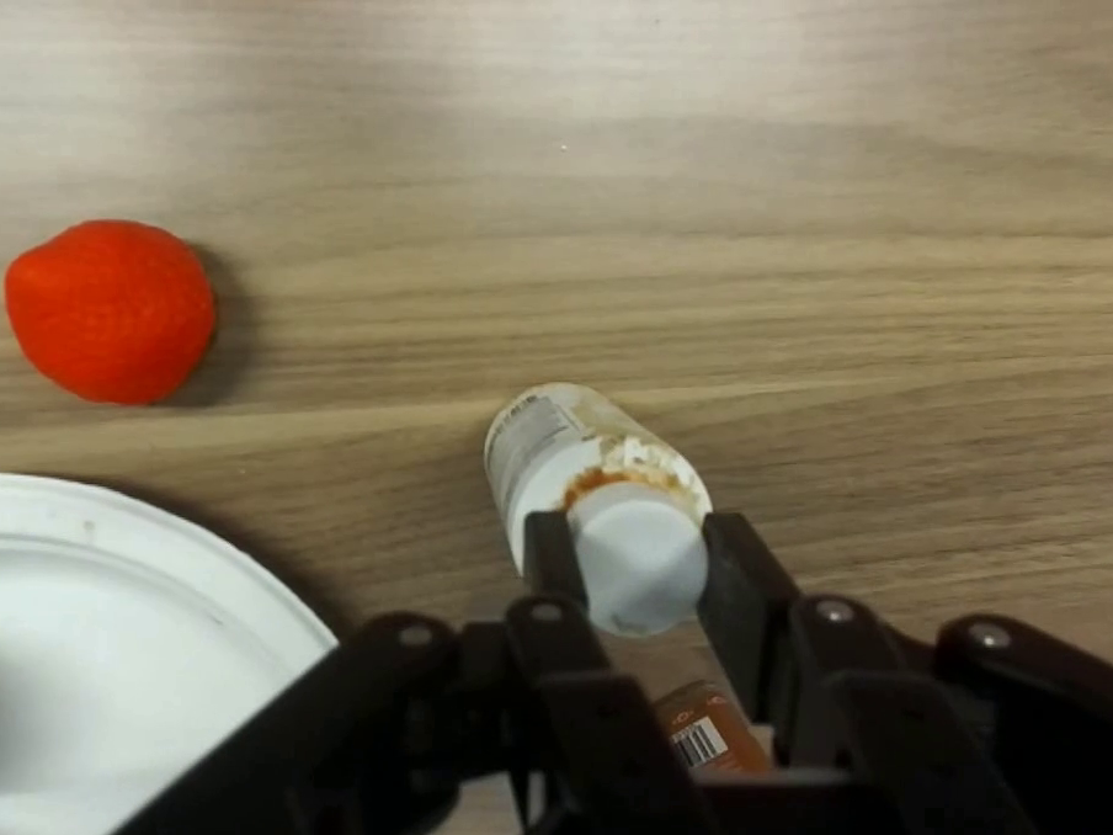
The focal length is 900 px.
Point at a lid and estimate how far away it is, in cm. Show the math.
Location: (638, 537)
Opposite edges: (626, 483), (658, 631)
Apparent size = sqrt((658 - 626)**2 + (631 - 483)**2) = 151 px
Real size ~ 2.8 cm
Depth = focal length * real size / apparent size = 900 * 2.8 / 151 = 16.7 cm
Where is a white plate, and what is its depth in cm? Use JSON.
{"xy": [129, 632], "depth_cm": 26.1}
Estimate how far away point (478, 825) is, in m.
0.284
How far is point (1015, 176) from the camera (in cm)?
24.8
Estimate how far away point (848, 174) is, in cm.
24.5
